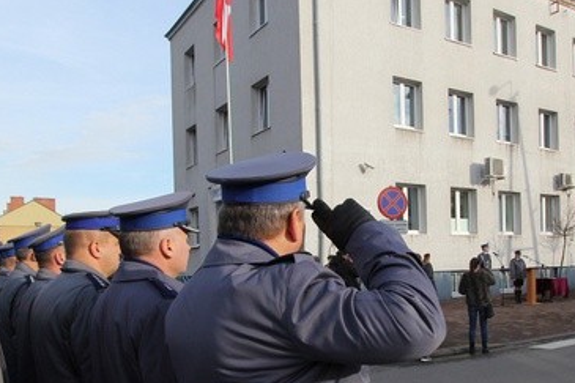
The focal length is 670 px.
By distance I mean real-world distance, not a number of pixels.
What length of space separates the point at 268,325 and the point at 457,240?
20615mm

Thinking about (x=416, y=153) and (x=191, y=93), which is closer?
(x=416, y=153)

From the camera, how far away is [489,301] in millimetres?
11514

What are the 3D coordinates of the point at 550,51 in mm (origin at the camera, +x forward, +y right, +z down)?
(25630, 10069, -5307)

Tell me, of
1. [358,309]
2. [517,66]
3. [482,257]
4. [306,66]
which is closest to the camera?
[358,309]

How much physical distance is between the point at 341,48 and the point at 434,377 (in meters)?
12.5

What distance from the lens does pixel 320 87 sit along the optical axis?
19.1 meters

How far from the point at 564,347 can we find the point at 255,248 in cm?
1103

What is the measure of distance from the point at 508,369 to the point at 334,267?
3.57 meters

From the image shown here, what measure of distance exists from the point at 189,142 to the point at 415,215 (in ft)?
34.6

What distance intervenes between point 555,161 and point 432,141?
6655 mm

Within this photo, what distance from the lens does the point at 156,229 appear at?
2.94 meters

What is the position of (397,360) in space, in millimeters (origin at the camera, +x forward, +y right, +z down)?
(1762, 300, 458)

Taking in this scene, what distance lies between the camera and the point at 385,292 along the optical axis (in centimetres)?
181

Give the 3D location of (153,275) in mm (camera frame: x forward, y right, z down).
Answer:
(2698, -532, 339)

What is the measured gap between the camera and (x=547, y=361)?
1001 cm

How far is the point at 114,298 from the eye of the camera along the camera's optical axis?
2.68m

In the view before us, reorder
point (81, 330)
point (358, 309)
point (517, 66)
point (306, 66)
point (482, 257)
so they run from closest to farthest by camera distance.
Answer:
point (358, 309), point (81, 330), point (482, 257), point (306, 66), point (517, 66)

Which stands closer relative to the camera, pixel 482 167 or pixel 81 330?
pixel 81 330

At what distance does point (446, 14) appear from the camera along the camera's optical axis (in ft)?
74.7

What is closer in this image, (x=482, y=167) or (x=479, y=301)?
(x=479, y=301)

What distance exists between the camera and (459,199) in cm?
2216

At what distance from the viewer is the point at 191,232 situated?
3.30 meters
